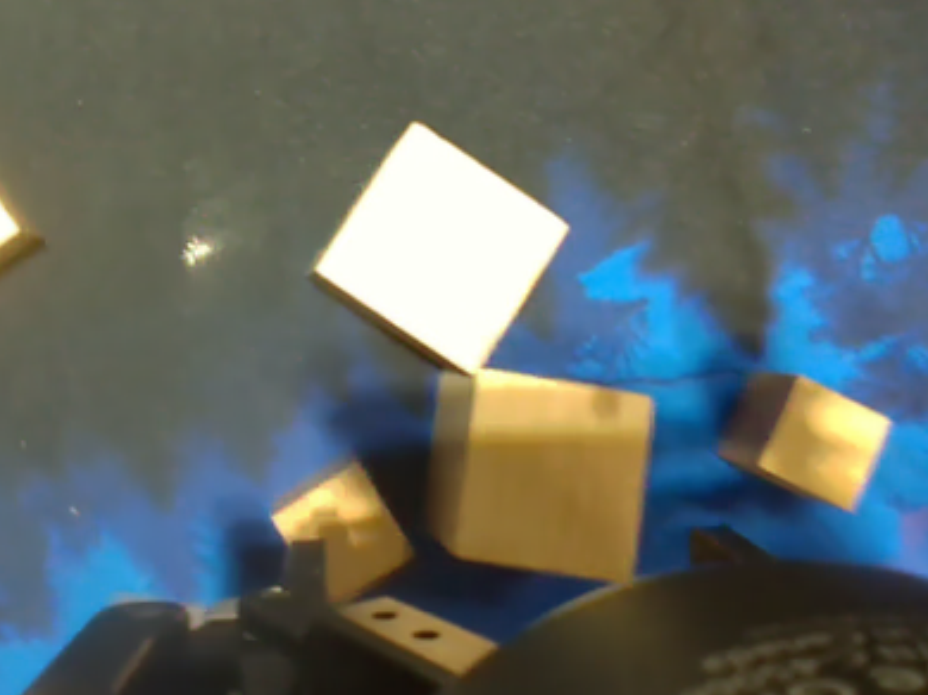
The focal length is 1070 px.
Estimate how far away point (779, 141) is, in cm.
34.2
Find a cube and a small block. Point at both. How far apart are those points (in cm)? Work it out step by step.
Cube: pixel (803, 436), depth ≈ 31.2 cm
Small block: pixel (370, 548), depth ≈ 30.3 cm
Offset across the image ≈ 12.9 cm
Depth offset = 31.2 − 30.3 = 0.9 cm
Straight-line distance = √(offset across the image² + depth offset²) = √(12.9² + 0.9²) = 12.9 cm
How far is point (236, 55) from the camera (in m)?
0.331
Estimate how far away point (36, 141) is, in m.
0.326
